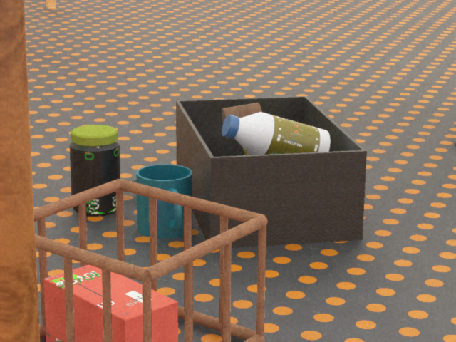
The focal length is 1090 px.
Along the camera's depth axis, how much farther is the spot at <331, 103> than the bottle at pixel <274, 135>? Around 0.7 m.
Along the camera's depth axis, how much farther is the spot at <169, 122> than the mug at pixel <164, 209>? Around 0.6 m.
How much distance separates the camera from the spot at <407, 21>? Around 3.0 m.
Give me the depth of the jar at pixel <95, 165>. Around 1.5 m.
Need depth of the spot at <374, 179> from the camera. Around 1.7 m.
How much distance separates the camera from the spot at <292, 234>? Around 1.4 m.
